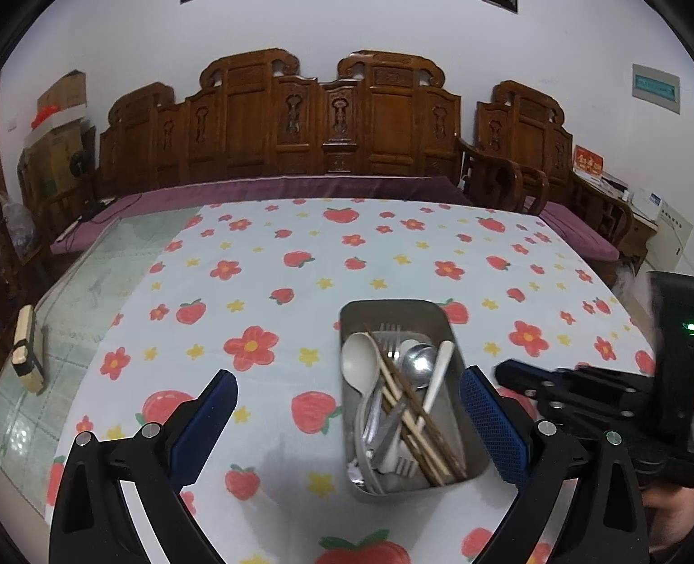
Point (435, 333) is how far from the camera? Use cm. About 32.3 centimetres
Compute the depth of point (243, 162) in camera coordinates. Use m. About 1.213 metres
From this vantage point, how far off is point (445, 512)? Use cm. About 17.3 centimetres
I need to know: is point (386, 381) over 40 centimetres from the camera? No
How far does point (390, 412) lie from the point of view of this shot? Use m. About 0.247 metres
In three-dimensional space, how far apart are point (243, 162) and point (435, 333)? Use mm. About 1266 millimetres
